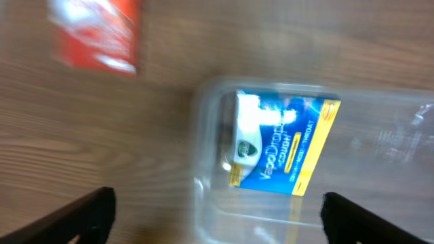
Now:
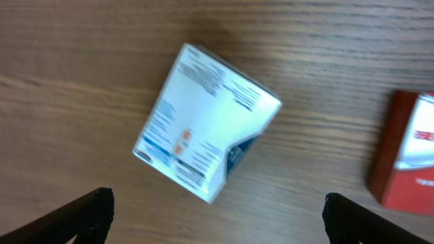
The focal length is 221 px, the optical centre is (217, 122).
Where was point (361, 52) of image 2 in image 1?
out of view
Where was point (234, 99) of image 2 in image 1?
out of view
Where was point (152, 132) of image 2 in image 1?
out of view
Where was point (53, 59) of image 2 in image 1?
out of view
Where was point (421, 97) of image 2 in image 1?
out of view
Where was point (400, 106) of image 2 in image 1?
out of view
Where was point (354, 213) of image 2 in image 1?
on the gripper
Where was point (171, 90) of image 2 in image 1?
out of view
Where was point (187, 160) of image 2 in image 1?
out of view
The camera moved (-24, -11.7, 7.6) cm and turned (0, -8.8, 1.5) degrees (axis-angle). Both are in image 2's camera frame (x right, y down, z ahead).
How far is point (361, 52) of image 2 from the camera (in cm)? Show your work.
In image 1: out of view, so can't triangulate
Depth ≈ 16.6 cm
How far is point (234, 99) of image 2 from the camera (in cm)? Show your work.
In image 1: out of view, so can't triangulate
Depth ≈ 16.2 cm
